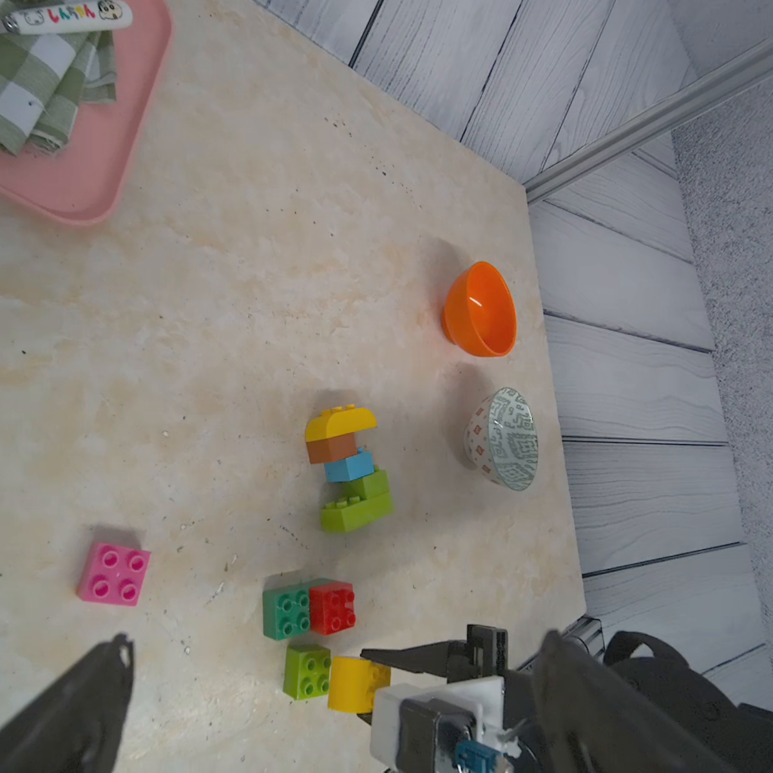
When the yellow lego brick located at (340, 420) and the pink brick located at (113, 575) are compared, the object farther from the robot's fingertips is the yellow lego brick.
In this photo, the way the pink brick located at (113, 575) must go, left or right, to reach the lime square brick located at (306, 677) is right.
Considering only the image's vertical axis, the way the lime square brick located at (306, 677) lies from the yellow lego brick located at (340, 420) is down.
